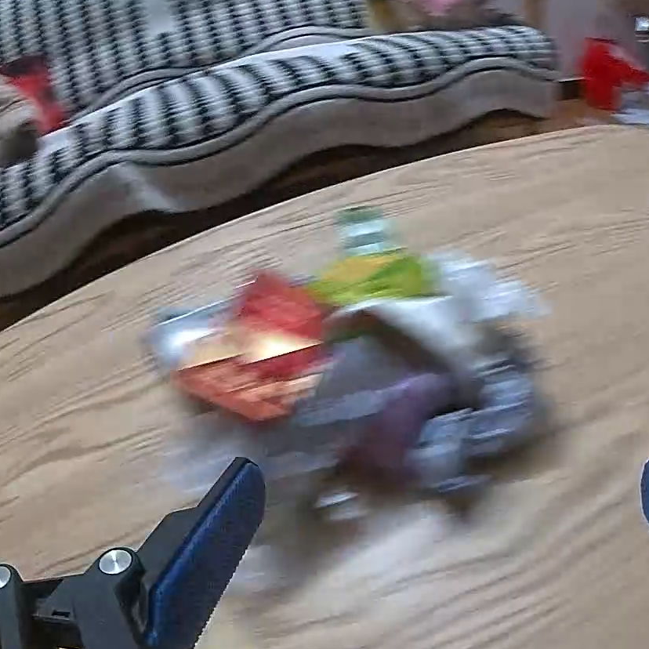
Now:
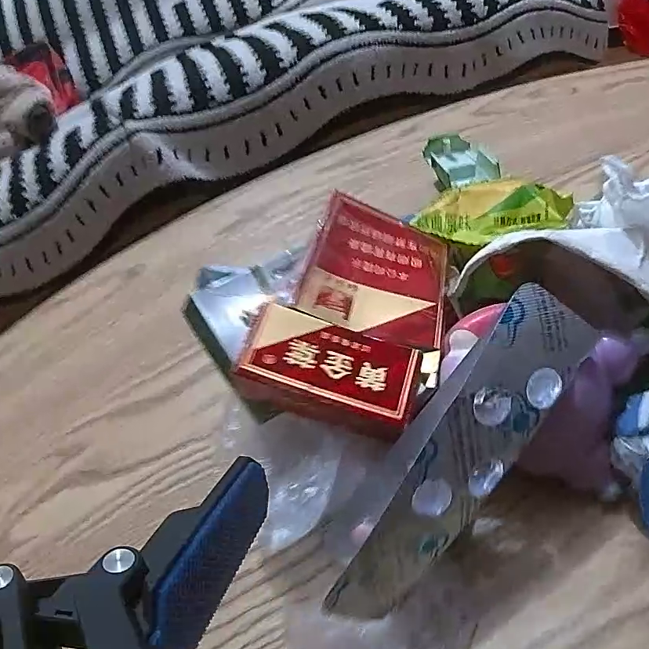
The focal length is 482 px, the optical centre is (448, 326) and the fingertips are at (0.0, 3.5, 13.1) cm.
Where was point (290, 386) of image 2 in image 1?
[208, 393]
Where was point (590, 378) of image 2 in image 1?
[398, 404]
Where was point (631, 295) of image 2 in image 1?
[438, 348]
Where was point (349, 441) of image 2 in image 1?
[250, 430]
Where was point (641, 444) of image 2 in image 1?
[431, 452]
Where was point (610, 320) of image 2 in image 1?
[423, 364]
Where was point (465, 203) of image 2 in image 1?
[348, 271]
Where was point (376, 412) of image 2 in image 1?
[254, 416]
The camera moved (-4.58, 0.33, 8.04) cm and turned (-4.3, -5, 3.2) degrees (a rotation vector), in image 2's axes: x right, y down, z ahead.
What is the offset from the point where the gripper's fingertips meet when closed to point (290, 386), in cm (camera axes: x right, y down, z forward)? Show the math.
In image 1: (208, 393)
Lens distortion: too large to triangulate
Depth by eye ≈ 13.6 cm
Right of the camera ≈ -4.7 cm
Down from the camera ≈ 1.8 cm
Offset = (right, down, depth) − fingertips = (-4.7, 1.8, 13.6) − (0.0, 3.5, 13.1) = (-4.7, -1.7, 0.5) cm
Between the fingers? maybe
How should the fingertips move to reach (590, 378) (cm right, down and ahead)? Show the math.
In image 1: (398, 404)
Lens distortion: small
With the camera's turn undone = (398, 404) rotated by (4.3, 5, -3.2) degrees = (444, 368)
Parallax in x = 444 − 590 = -146 px
Pixels from centre = 444 − 448 = -4 px
Depth = (focal length × move right − pixels from centre × move ahead) ÷ parallax = (482 × (-4.58) − (-4) × 8.04) ÷ (-146) = (-2207.56 − (-32.16)) ÷ (-146) = -2175.4 ÷ (-146) = 14.9 cm
Right of the camera ≈ 4.6 cm
Down from the camera ≈ 1.7 cm
Offset = (right, down, depth) − fingertips = (4.6, 1.7, 14.9) − (0.0, 3.5, 13.1) = (4.6, -1.8, 1.8) cm
Between the fingers? no
